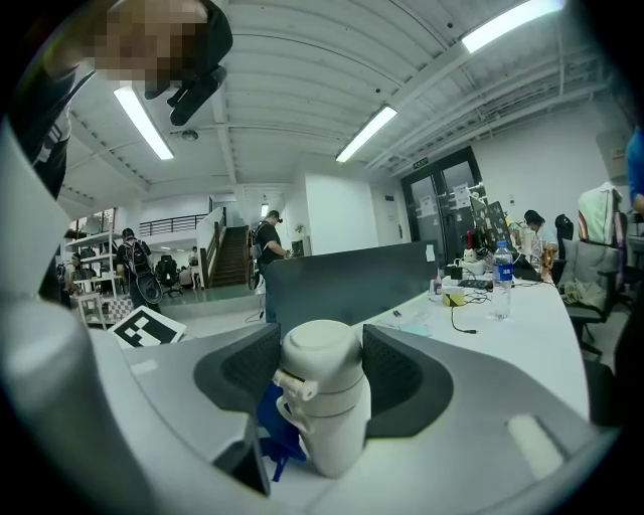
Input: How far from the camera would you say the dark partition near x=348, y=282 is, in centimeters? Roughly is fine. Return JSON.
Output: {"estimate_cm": 46}
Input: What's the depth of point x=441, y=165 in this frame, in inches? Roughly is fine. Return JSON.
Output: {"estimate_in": 101}
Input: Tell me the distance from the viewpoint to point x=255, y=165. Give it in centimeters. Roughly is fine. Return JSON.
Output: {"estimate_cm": 266}
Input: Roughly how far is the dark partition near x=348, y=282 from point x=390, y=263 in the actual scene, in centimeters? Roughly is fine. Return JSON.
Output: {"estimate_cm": 20}
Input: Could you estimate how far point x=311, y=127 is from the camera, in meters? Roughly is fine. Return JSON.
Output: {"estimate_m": 1.92}
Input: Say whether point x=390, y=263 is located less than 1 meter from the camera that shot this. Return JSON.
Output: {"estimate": true}
